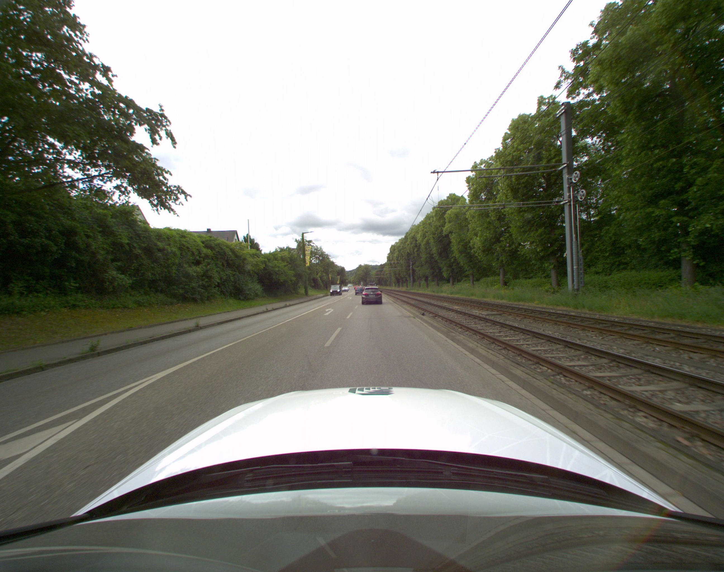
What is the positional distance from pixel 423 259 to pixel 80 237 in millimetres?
44622

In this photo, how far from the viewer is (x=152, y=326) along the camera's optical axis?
1242 cm

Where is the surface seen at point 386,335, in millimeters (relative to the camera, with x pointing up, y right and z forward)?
(-1541, 585, 8339)

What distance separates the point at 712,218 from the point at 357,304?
62.4 feet

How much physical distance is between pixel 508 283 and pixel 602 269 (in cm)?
946

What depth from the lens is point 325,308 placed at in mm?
19500

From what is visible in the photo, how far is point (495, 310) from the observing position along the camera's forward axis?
49.4 ft

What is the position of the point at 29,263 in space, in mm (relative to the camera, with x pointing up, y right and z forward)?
(835, -13895, 11147)

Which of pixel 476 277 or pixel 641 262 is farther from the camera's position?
pixel 476 277

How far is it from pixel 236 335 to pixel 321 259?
6401 cm

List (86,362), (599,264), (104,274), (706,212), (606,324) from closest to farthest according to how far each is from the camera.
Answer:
(86,362) → (606,324) → (706,212) → (104,274) → (599,264)

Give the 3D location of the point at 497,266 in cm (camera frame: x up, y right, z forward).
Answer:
(193, 1465, 3038)

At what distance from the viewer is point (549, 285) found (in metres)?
19.4

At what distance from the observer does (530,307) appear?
15.3 meters

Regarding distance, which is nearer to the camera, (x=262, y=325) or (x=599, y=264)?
(x=262, y=325)

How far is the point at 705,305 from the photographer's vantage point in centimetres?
817

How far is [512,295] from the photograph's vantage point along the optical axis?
18800mm

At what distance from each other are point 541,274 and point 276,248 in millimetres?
32998

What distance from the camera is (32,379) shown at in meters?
5.38

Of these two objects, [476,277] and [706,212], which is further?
[476,277]

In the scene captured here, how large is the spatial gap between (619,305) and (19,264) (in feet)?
81.3

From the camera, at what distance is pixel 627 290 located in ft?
39.8

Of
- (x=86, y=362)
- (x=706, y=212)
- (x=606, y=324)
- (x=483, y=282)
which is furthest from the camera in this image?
(x=483, y=282)
